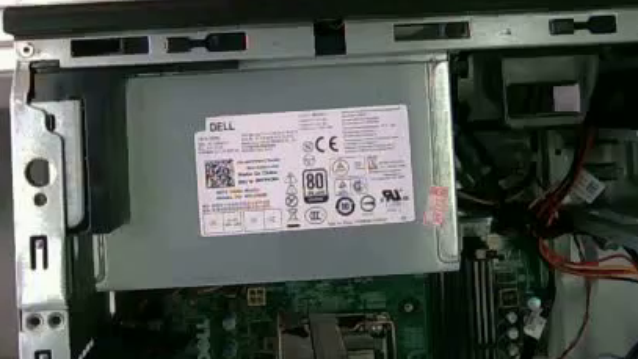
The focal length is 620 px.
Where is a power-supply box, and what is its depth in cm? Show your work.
Location: (273, 173)
Edges: (129, 181), (452, 163)
Apparent span = √((452 - 129)² + (181 - 163)²) = 324 px
Physical span ≈ 11.6 cm
Depth = focal length × physical span / apparent span = 620 × 11.6 / 324 = 22.2 cm
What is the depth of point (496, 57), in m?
0.227
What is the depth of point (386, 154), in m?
0.223
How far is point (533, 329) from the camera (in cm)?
34.6
